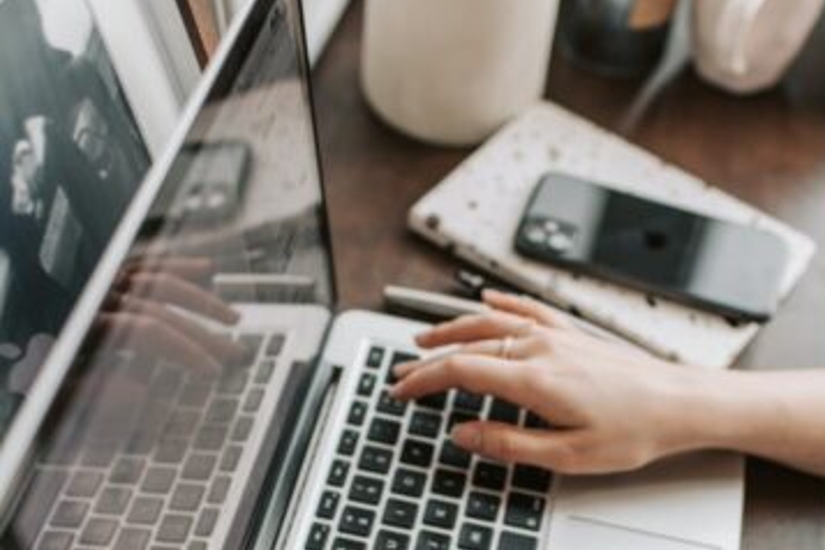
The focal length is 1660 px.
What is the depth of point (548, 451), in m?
0.839
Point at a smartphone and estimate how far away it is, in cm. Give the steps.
Location: (655, 248)
Endpoints: (525, 211), (782, 285)
Span in pixels = √((782 − 525)² + (285 − 211)²) = 267 px
Real span ≈ 15.2 cm
Depth = focal length × real span ÷ span in pixels = 1660 × 15.2 ÷ 267 = 94.5 cm
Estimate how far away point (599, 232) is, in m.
0.950
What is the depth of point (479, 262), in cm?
94.7
